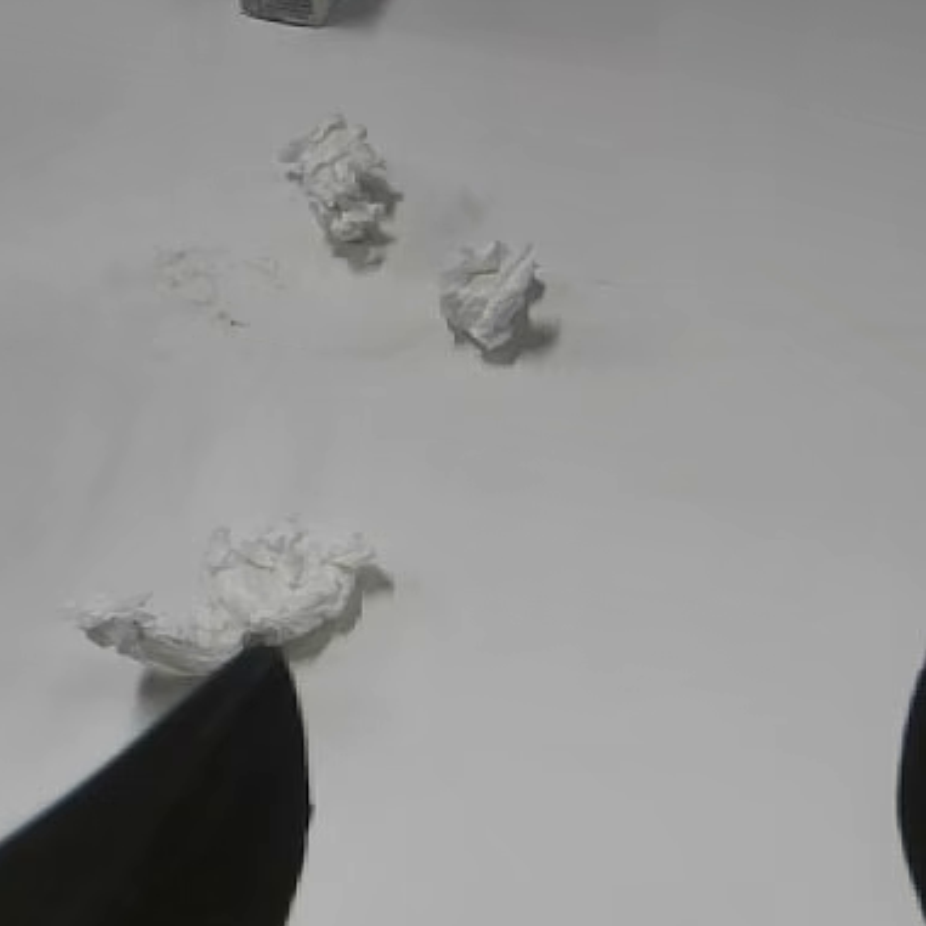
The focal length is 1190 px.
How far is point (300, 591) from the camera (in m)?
0.361
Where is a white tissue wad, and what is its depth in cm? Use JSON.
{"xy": [283, 582], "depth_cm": 36.4}
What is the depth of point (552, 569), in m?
0.379
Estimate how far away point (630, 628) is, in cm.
36.7
